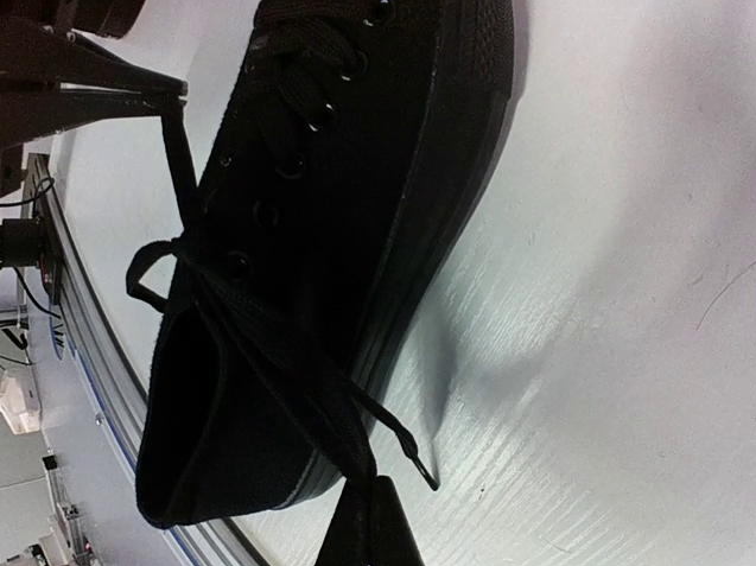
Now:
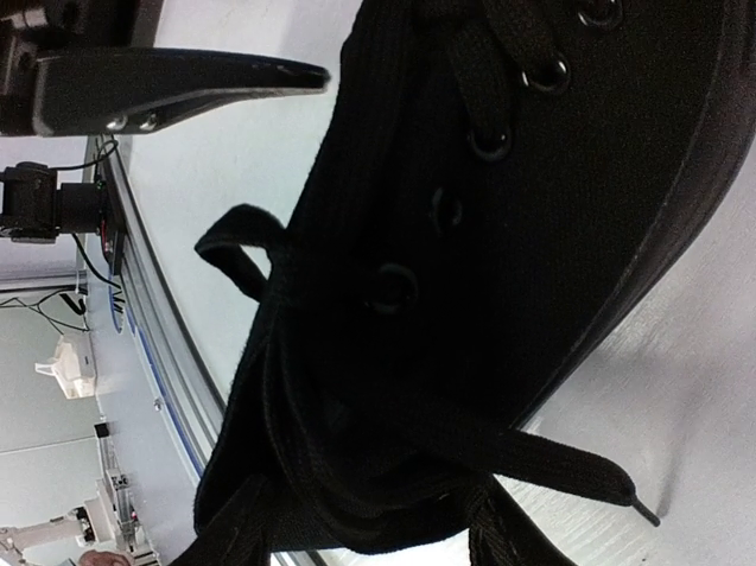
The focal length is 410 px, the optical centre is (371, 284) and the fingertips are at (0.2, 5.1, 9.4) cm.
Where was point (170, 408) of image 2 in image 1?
[110, 422]
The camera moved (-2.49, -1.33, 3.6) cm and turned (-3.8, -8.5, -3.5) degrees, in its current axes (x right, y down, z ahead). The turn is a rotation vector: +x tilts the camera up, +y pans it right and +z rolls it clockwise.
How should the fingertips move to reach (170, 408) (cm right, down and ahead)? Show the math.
In image 1: (110, 422)
Lens distortion: too large to triangulate
Estimated depth ≈ 29.3 cm
Right of the camera ≈ -16.2 cm
Down from the camera ≈ 10.0 cm
Offset = (right, down, depth) − fingertips = (-16.2, 10.0, 29.3) − (0.2, 5.1, 9.4) = (-16.4, 4.9, 19.9) cm
Would closing now pinch that exact spot? no
